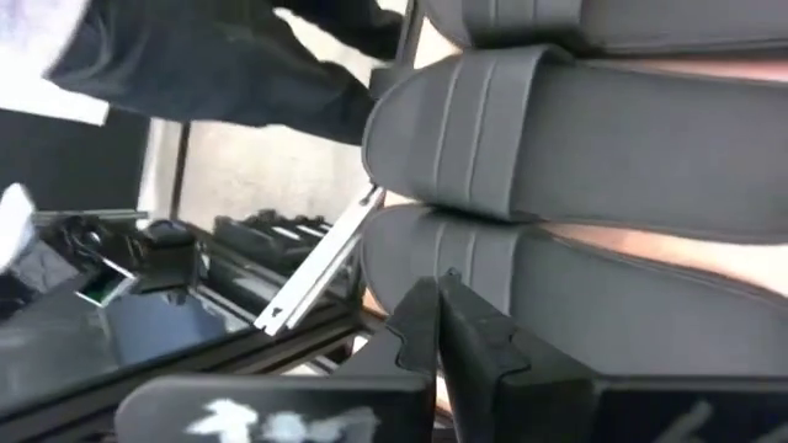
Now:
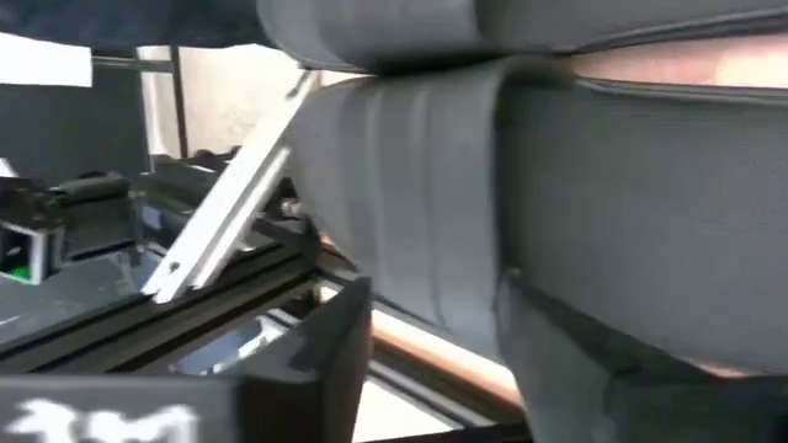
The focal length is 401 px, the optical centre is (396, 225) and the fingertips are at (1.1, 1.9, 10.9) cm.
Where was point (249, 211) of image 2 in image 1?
[329, 276]
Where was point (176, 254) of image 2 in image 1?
[278, 301]
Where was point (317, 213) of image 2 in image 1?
[371, 285]
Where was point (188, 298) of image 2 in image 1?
[279, 336]
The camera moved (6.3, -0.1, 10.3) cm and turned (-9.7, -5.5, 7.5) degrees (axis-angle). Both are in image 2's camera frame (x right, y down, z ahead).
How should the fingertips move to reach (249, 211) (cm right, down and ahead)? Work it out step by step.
Same point in image 1: (329, 276)
Lens distortion: small
Without the rotation = (329, 276) rotated by (9.7, 5.5, -7.5) degrees = (371, 213)
Parallax in x = 371 - 249 = 122 px
Pixels from centre = 371 - 396 = -25 px
Depth = (focal length * move right - pixels from centre * move ahead) / parallax = (401 * 6.3 - (-25) * 10.3) / 122 = (2526.3 - (-257.5)) / 122 = 2783.8 / 122 = 22.8 cm
Right of the camera = (x - centre x) * depth / focal length = (249 - 396) * 22.8 / 401 = -8.4 cm
Down from the camera = (y - centre y) * depth / focal length = (211 - 225) * 22.8 / 401 = -0.8 cm
From the fingertips = (right, down, depth) - fingertips = (-8.4, -0.8, 22.8) - (1.1, 1.9, 10.9) = (-9.5, -2.7, 11.9) cm
Would closing now pinch that exact spot? no
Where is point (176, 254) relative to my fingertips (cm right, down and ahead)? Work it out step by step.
Same point in image 1: (278, 301)
Lens distortion: small
Without the rotation = (278, 301) rotated by (9.7, 5.5, -7.5) degrees = (327, 243)
Parallax in x = 327 - 176 = 151 px
Pixels from centre = 327 - 396 = -69 px
Depth = (focal length * move right - pixels from centre * move ahead) / parallax = (401 * 6.3 - (-69) * 10.3) / 151 = (2526.3 - (-710.7)) / 151 = 3237 / 151 = 21.4 cm
Right of the camera = (x - centre x) * depth / focal length = (176 - 396) * 21.4 / 401 = -11.7 cm
Down from the camera = (y - centre y) * depth / focal length = (254 - 225) * 21.4 / 401 = 1.5 cm
From the fingertips = (right, down, depth) - fingertips = (-11.7, 1.5, 21.4) - (1.1, 1.9, 10.9) = (-12.8, -0.4, 10.5) cm
Would closing now pinch that exact spot? no
